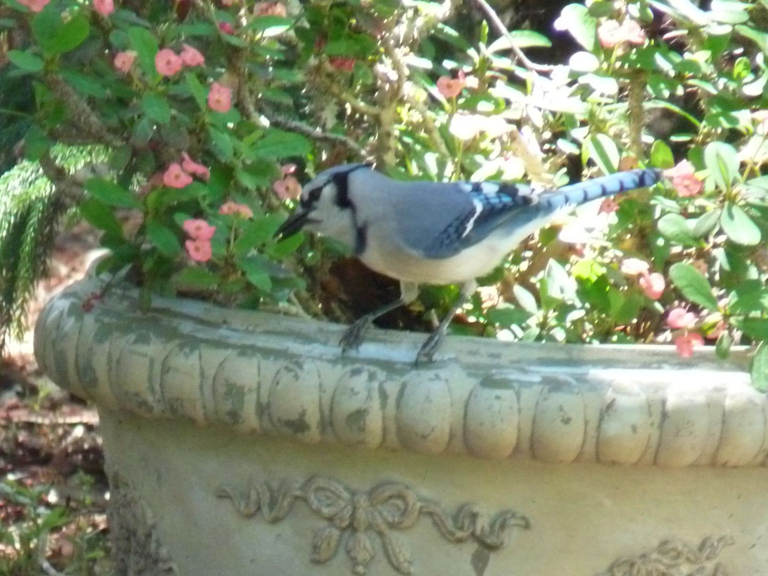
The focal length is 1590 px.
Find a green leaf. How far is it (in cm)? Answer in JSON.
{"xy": [520, 41], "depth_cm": 114.4}
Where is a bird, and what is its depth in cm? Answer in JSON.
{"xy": [434, 227], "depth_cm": 105.0}
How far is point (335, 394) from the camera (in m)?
0.932
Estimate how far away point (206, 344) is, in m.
0.964
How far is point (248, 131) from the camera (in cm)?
99.6
